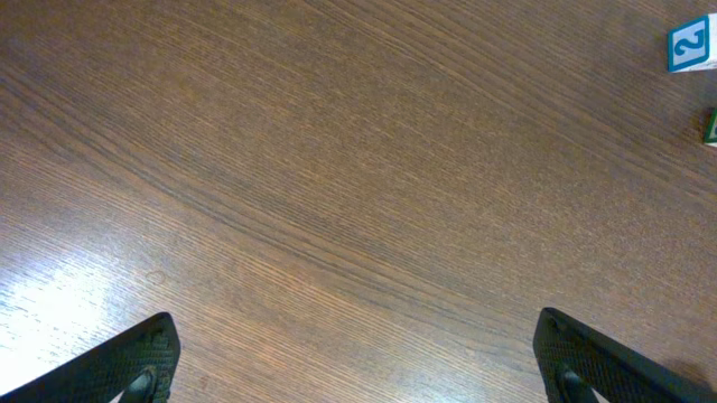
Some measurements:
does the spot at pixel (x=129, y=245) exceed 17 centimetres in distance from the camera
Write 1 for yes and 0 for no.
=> 1
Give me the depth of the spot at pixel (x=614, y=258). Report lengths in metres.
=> 0.270 metres, roughly.
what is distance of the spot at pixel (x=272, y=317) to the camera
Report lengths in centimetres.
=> I'd estimate 26.5 centimetres.
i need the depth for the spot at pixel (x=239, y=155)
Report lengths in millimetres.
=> The depth is 258 millimetres.
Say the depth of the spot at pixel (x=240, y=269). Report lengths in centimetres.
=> 26.2 centimetres.
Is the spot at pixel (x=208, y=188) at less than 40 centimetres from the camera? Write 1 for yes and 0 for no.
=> 1
